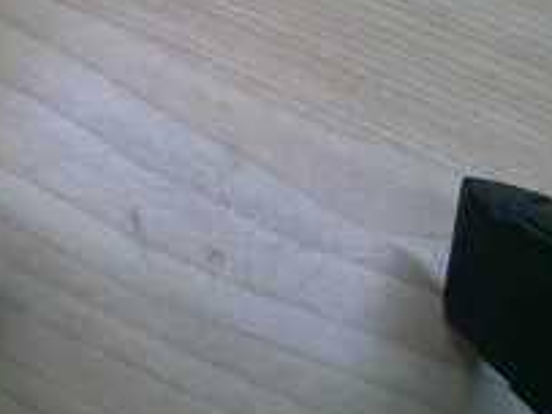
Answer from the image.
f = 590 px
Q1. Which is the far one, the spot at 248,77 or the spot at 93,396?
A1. the spot at 248,77

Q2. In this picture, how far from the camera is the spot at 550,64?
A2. 138 mm

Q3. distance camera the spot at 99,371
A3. 93 mm

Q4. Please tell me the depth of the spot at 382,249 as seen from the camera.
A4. 112 mm

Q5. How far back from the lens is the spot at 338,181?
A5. 116 mm

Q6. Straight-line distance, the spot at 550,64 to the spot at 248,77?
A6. 65 mm

